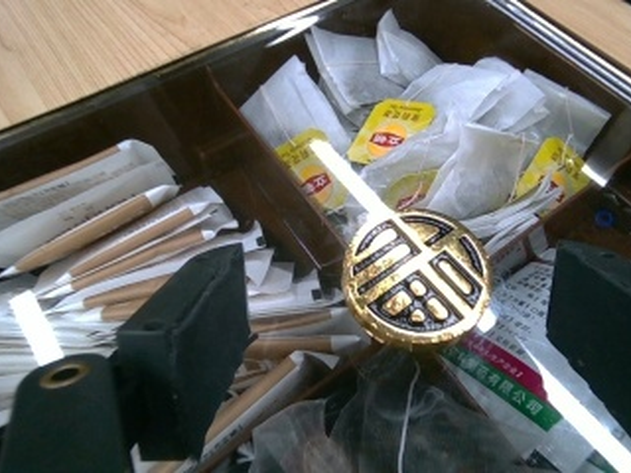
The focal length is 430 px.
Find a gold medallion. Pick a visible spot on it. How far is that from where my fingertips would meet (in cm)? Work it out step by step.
Where the fingertips would meet: at (396, 261), depth ~ 11.2 cm
Gold medallion: at (417, 276), depth ~ 9.4 cm
Forward = object depth - fingertip depth = 9.4 - 11.2 = -1.8 cm
Right of the fingertips ~ 0.3 cm
Down from the fingertips ~ 0.2 cm
Total distance = sqrt(forward**2 + right**2 + down**2) = sqrt((-1.8)**2 + 0.3**2 + 0.2**2) = 1.8 cm
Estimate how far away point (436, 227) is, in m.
0.100
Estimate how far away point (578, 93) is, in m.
0.175
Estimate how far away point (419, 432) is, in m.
0.102
